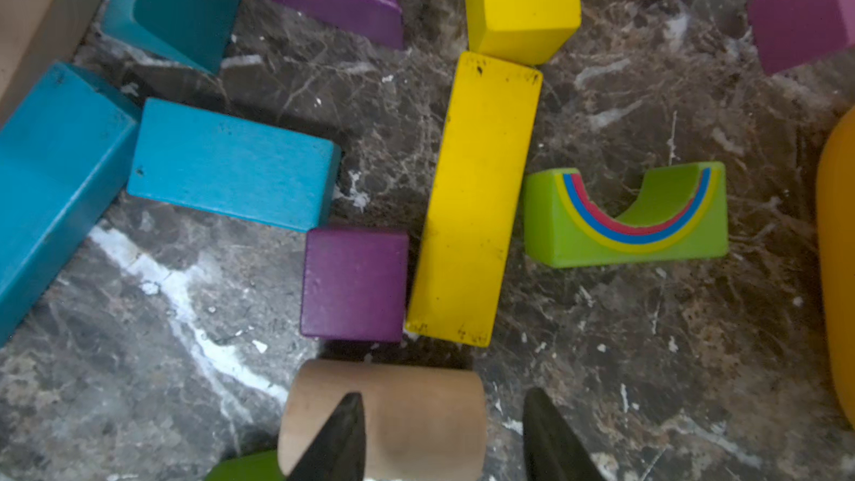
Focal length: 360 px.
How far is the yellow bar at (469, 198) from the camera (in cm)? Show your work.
True span ≈ 2.9 cm
Edge pixels: (432, 191), (515, 207)
Span in pixels = √((515 - 432)² + (207 - 191)²) = 85 px
Depth = focal length · true span / span in pixels = 360 · 2.9 / 85 = 12.3 cm
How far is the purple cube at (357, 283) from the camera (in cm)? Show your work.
True span ≈ 2.9 cm
Edge pixels: (303, 281), (405, 286)
Span in pixels = √((405 - 303)² + (286 - 281)²) = 102 px
Depth = focal length · true span / span in pixels = 360 · 2.9 / 102 = 10.2 cm
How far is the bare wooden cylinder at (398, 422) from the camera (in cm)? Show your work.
True span ≈ 5.9 cm
Edge pixels: (283, 415), (486, 428)
Span in pixels = √((486 - 283)² + (428 - 415)²) = 203 px
Depth = focal length · true span / span in pixels = 360 · 5.9 / 203 = 10.5 cm
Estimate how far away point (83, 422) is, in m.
0.13
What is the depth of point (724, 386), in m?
0.15
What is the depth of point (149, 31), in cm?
9.5
